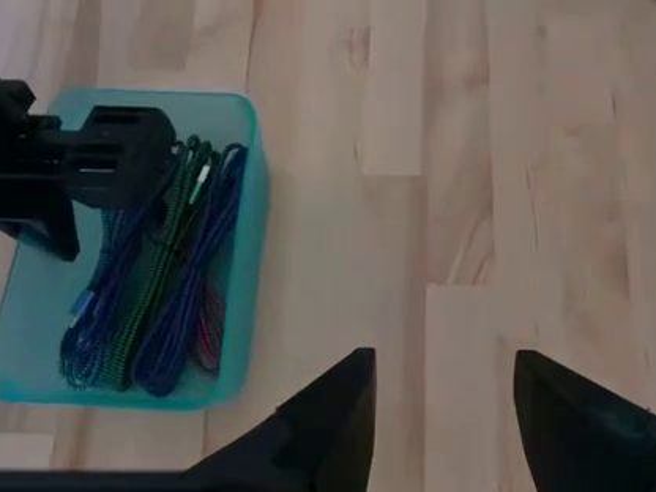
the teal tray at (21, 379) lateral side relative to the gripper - Left
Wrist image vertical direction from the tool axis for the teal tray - Down
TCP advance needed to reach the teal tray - 0.182 meters
